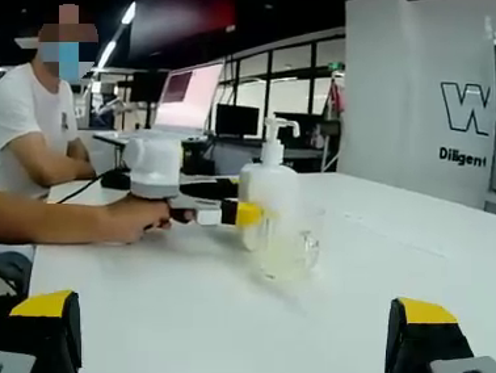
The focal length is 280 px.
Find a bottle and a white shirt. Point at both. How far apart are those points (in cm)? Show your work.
Bottle: at (268, 187), depth ≈ 37.6 cm
White shirt: at (22, 108), depth ≈ 59.0 cm
Offset in the image plane ≈ 64.0 cm
Depth offset = 59.0 − 37.6 = 21.4 cm
Total distance = √(offset in the image plane² + depth offset²) = √(64.0² + 21.4²) = 67.5 cm
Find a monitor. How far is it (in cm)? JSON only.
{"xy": [189, 89], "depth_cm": 86.8}
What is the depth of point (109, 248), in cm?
33.8
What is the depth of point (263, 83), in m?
4.315
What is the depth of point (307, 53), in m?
3.661
